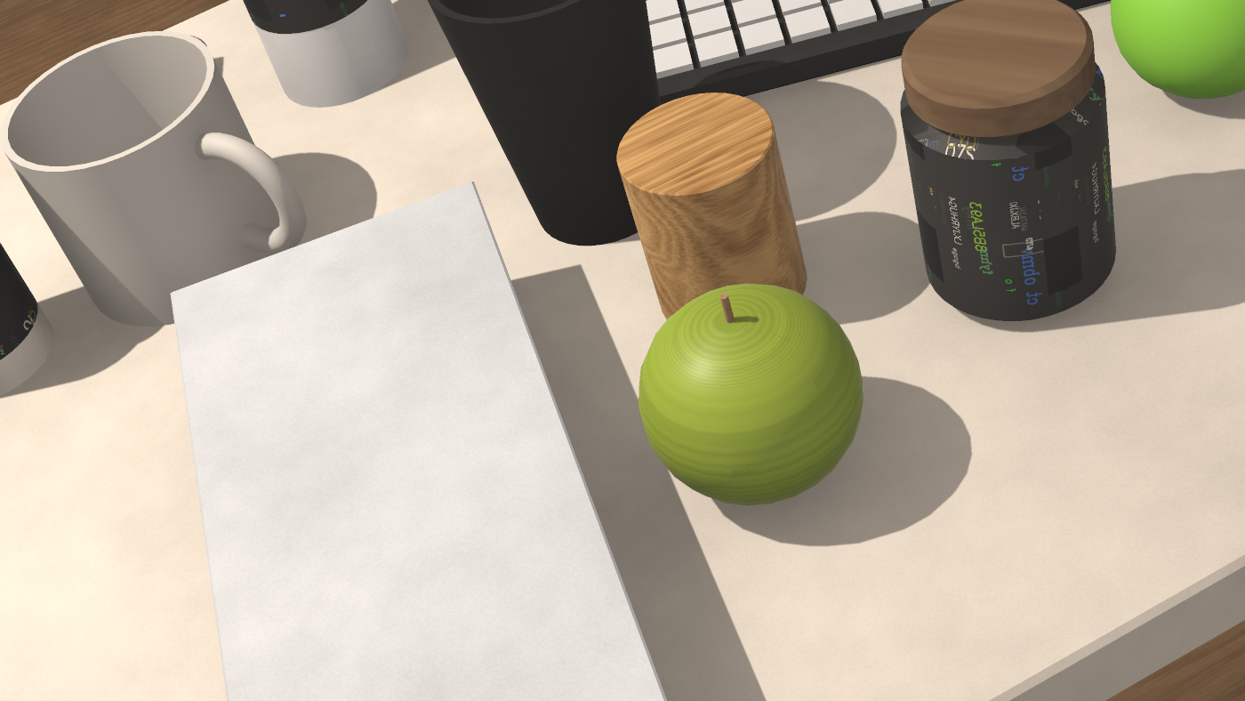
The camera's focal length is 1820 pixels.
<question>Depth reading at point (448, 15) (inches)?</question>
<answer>24.6 inches</answer>
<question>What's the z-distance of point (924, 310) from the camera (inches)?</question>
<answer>24.8 inches</answer>
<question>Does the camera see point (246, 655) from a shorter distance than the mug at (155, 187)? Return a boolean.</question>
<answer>true</answer>
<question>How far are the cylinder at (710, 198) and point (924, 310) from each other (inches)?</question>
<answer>3.5 inches</answer>
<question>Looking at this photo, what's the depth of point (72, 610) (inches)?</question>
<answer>24.6 inches</answer>
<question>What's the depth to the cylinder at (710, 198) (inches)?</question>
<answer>23.5 inches</answer>
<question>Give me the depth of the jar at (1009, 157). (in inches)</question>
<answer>22.0 inches</answer>
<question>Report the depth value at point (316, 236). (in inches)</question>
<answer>29.3 inches</answer>
